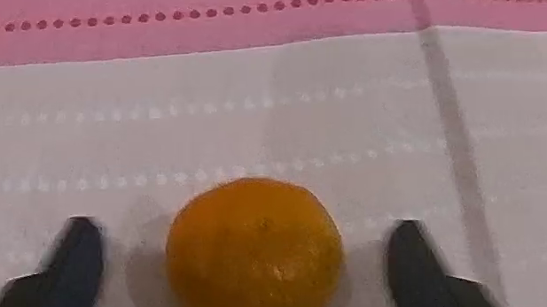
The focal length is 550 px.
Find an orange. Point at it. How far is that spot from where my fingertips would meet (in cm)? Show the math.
Where the fingertips would meet: at (242, 225), depth ≈ 13.1 cm
Orange: at (252, 249), depth ≈ 10.6 cm
Ahead = object depth − fingertip depth = 10.6 − 13.1 = -2.5 cm
Right of the fingertips ≈ 0.2 cm
Down from the fingertips ≈ -0.1 cm
Straight-line distance = √(ahead² + right² + down²) = √((-2.5)² + 0.2² + (-0.1)²) = 2.5 cm
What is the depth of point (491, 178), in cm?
14.6
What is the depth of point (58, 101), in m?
0.152
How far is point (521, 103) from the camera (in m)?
0.158
